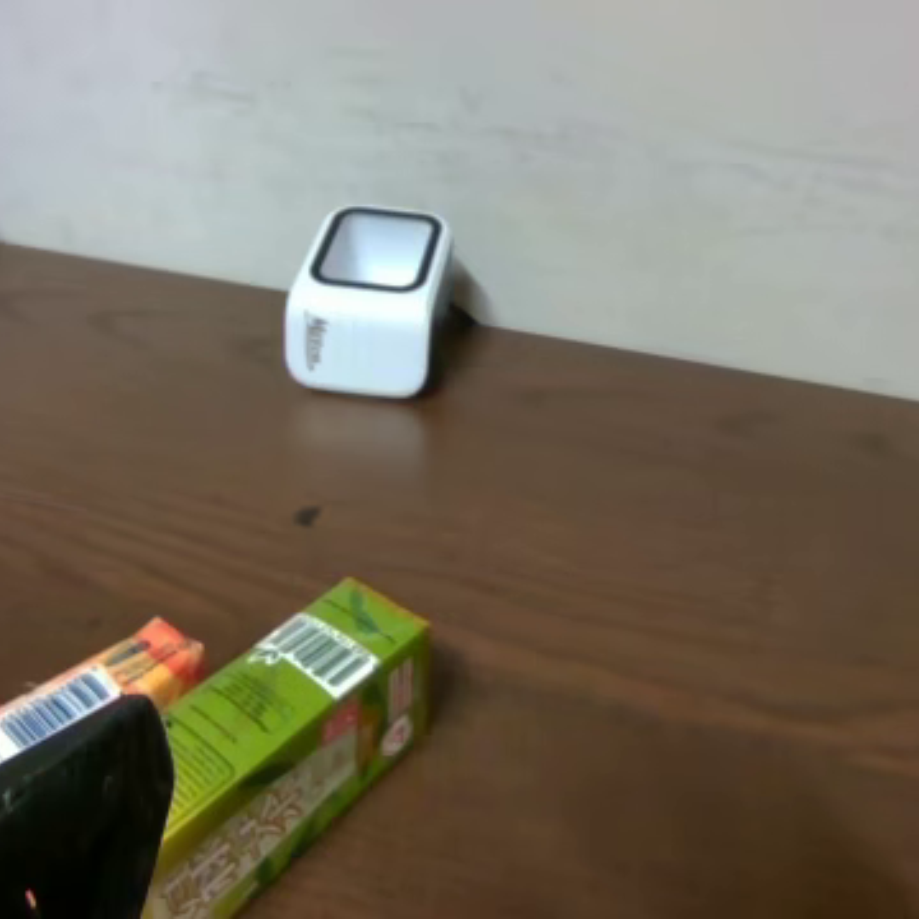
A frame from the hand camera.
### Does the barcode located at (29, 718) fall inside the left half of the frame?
yes

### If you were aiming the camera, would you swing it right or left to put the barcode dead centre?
left

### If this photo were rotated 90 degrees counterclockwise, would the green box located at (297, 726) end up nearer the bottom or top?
bottom

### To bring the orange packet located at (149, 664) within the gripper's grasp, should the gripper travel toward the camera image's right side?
no

